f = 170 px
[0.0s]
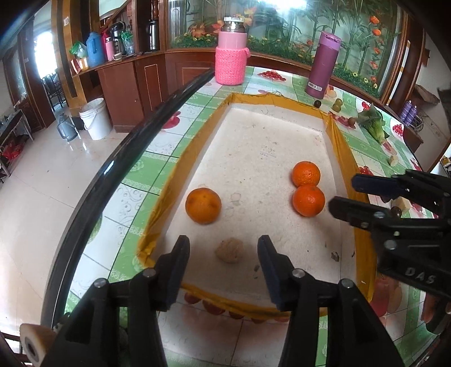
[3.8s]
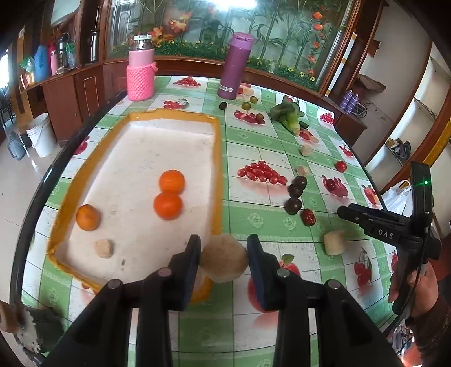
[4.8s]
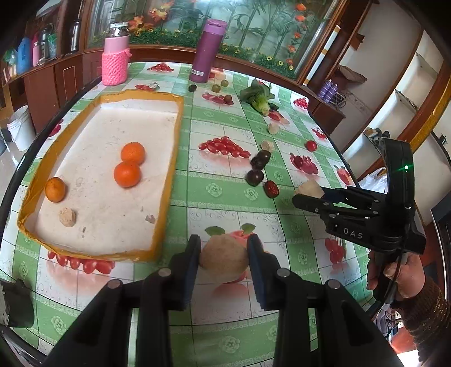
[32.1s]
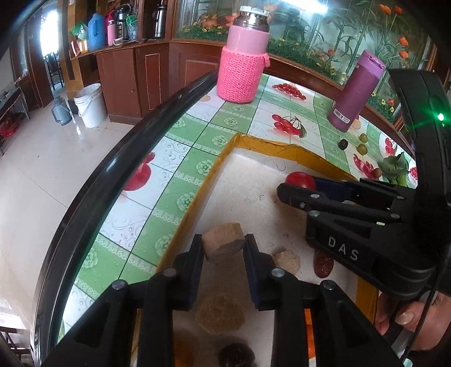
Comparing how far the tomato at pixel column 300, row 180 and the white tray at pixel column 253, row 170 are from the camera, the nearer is the tomato.
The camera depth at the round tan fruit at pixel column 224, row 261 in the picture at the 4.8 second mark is 10.0 centimeters.
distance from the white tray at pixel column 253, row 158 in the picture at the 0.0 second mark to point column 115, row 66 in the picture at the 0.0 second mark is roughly 142.2 centimeters
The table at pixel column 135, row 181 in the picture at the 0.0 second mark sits 18.6 centimeters from the camera.
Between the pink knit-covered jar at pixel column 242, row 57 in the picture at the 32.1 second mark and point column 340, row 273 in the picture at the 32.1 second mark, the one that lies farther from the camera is the pink knit-covered jar at pixel column 242, row 57 in the picture at the 32.1 second mark.
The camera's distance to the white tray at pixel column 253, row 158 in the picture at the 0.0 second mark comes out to 21.6 centimeters.
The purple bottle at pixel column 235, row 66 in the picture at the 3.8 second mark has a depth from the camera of 39.3 centimeters.
